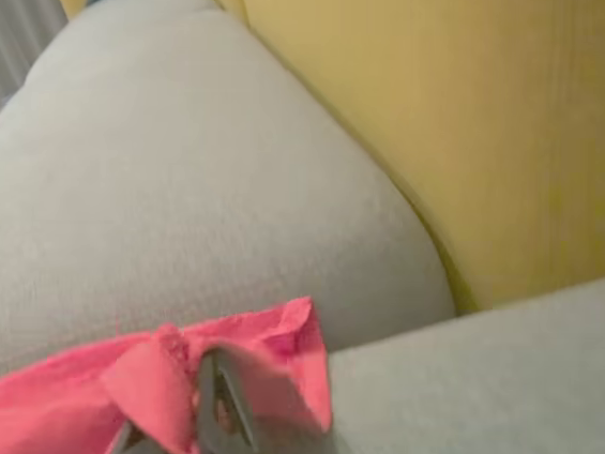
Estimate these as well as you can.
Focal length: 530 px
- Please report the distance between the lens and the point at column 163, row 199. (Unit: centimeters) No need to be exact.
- Approx. 45 cm
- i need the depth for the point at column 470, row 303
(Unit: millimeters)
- Approx. 437 mm
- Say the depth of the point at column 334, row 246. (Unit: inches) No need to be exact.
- Approx. 15 in
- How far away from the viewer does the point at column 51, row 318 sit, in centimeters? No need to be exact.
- Approx. 36 cm
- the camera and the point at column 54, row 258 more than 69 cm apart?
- No
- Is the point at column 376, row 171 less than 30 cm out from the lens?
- No
